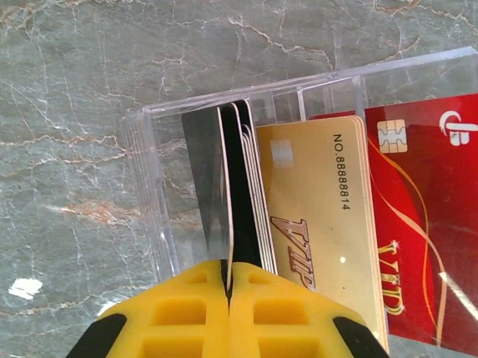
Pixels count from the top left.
From the camera's angle, does the gold card at [314, 159] head right if it's pushed away from the red card at [433, 145]? No
If the arms must not cross, with one working from the image's left and the other from its right, which object goes to the left arm, the gold card at [314, 159] or the red card at [433, 145]? The gold card
